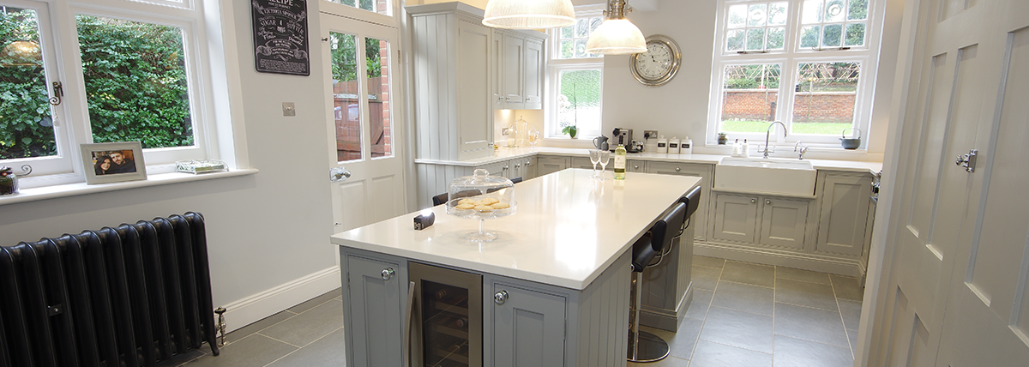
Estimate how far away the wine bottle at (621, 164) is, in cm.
322.3
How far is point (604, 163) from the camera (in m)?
3.227
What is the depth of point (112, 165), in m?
2.402
